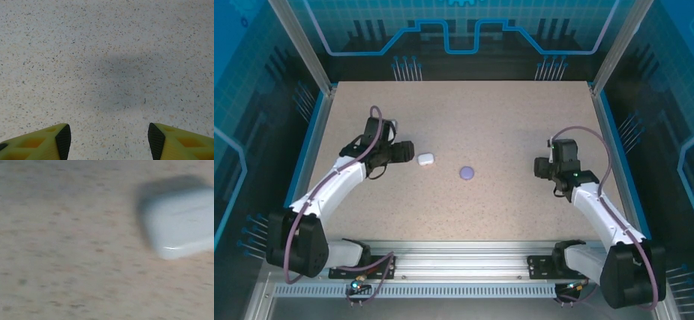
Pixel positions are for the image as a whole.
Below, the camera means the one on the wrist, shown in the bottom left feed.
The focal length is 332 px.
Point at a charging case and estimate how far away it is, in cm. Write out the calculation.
Position in the image: (184, 217)
Edge pixels: (178, 192), (192, 253)
Span in pixels = sqrt((192 - 178)^2 + (253 - 192)^2) = 63 px
Real span: about 4.2 cm
Depth = focal length * real span / span in pixels = 332 * 4.2 / 63 = 22.1 cm
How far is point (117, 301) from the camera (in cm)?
22.1
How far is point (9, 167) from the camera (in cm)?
22.5
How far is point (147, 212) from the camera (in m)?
0.221
